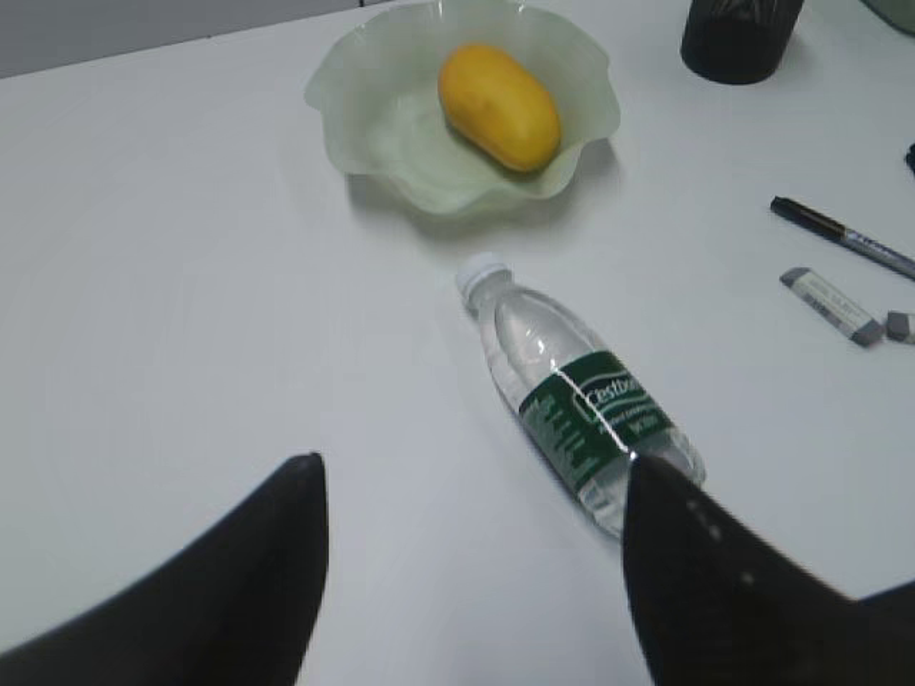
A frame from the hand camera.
> Which of the mango or the white cap at 481,265 survives longer if the picture is cropped upward from its bottom?
a) the white cap
b) the mango
b)
> If horizontal pixel positions are counted from the image's left edge, is the bottle at 586,410's value larger or smaller than the gripper's?
a) larger
b) smaller
a)
> Suppose the picture is drawn on a screen starting at its bottom row. Which shows up first, the mango or the bottle at 586,410?
a) the bottle
b) the mango
a)
